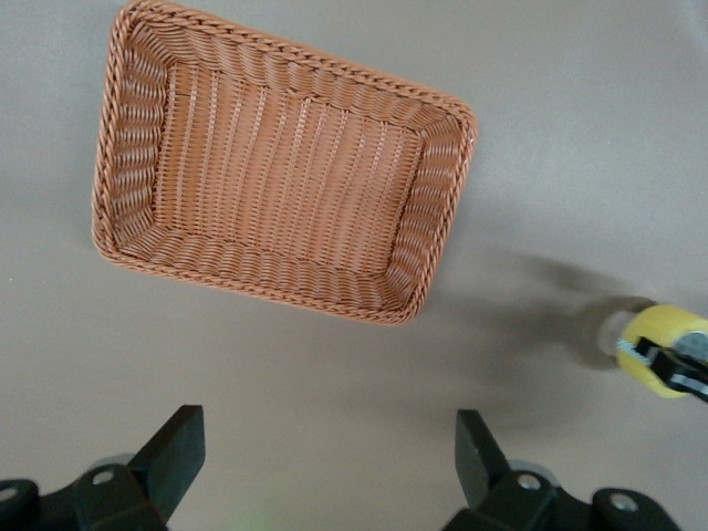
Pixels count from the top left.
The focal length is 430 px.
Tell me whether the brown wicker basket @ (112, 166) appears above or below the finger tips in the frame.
In the frame, the brown wicker basket @ (112, 166) is above the finger tips.
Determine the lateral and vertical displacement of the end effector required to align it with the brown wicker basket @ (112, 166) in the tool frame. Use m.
It's 0.218 meters left and 0.138 meters up in the gripper's frame.
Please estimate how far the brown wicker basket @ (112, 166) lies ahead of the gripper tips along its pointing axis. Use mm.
About 243 millimeters, forward only.
